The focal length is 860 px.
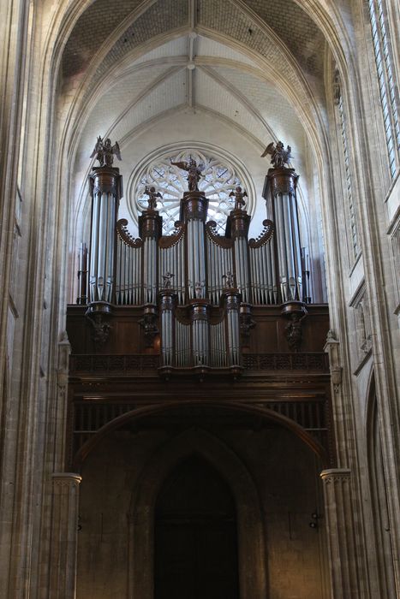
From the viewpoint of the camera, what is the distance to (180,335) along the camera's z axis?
18188 millimetres

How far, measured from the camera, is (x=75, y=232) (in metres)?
22.0

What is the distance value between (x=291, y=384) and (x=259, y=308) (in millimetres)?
2144

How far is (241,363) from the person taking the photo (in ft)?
58.4

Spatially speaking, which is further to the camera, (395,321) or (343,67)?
(343,67)

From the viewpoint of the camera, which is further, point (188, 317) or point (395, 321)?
point (188, 317)

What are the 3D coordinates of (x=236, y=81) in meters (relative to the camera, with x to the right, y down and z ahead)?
(1.00, -5.92, 23.23)

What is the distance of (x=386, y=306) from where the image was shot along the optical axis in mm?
14523

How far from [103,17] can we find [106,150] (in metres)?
3.11

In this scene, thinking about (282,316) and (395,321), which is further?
(282,316)

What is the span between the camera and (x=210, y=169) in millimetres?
24594

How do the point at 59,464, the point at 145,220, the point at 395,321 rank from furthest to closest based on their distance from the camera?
the point at 145,220 > the point at 59,464 > the point at 395,321

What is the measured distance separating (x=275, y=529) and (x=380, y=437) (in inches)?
232

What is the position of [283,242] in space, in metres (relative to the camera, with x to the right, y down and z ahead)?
(1.94, -1.33, 20.00)

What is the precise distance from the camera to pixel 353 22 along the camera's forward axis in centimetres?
1719

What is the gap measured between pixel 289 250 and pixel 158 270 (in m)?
3.08

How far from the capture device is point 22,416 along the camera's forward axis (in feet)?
46.5

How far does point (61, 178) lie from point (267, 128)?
23.8 ft

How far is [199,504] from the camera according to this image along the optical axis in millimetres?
21031

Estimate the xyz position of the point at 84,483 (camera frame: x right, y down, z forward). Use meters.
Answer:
(-2.77, 4.43, 20.52)

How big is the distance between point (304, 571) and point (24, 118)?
12034 millimetres

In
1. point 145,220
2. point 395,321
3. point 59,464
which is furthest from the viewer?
point 145,220

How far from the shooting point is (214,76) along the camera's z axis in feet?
76.4
